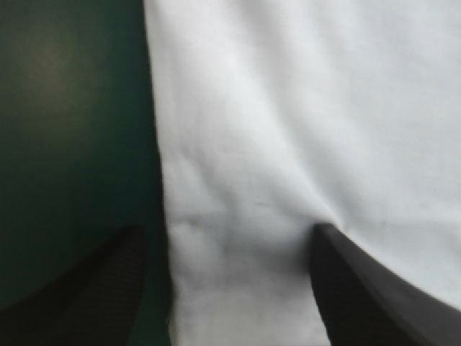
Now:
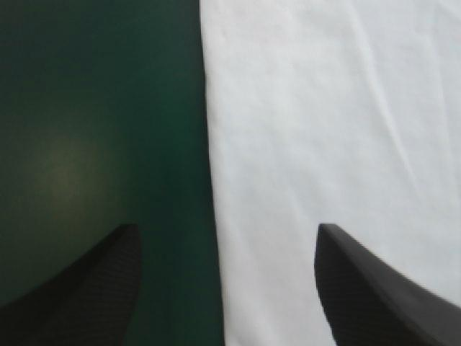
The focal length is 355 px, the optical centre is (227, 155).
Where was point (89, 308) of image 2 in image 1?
on the gripper
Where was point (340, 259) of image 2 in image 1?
on the gripper
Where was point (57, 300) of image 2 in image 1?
on the gripper
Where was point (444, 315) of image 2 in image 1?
on the gripper
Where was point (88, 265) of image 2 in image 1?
on the gripper
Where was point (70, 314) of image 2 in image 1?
on the gripper
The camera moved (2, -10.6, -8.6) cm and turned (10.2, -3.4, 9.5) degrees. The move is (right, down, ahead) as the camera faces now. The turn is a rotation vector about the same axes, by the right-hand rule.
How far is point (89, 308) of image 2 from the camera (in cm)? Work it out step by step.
Match in image 1: it moves with the camera, so can't triangulate
Depth by eye: about 8.0 cm
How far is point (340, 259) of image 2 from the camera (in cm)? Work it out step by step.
Match in image 1: it moves with the camera, so can't triangulate
Depth by eye: about 9.7 cm
